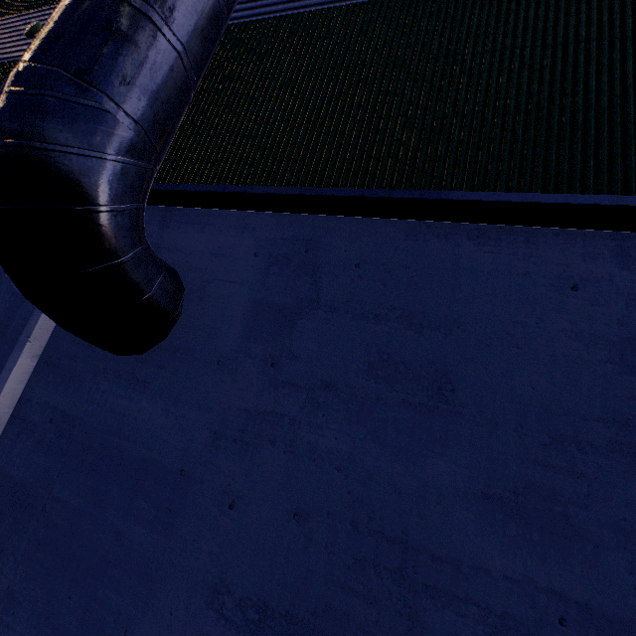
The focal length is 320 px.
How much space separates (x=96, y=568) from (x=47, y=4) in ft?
32.7

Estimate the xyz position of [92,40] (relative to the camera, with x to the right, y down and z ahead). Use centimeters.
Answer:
(-148, -183, 210)

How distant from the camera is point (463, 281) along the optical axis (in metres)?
2.38

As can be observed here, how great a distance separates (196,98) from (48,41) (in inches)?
87.7

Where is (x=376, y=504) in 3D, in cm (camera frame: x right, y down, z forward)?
(37, 120, 205)

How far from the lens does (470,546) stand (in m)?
1.85

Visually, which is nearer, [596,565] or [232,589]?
[596,565]

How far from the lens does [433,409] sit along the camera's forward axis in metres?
2.14

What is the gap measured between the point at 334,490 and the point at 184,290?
7.14 ft

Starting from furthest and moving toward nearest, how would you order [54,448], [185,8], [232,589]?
[54,448], [185,8], [232,589]

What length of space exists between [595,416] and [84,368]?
4062 mm

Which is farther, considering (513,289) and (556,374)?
(513,289)

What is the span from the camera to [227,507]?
2.28m

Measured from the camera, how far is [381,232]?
2701 mm

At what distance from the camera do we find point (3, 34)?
6547mm

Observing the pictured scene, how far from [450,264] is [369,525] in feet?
6.26

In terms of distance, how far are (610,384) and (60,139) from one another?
370 centimetres

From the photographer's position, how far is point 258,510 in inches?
87.4

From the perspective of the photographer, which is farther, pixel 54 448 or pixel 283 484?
pixel 54 448

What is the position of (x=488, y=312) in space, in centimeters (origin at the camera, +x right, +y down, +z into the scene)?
(121, -4, 226)

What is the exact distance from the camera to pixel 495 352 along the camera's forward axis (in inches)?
85.1

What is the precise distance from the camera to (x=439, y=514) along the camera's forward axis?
1.94 m

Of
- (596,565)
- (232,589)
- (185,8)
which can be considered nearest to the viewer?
(596,565)
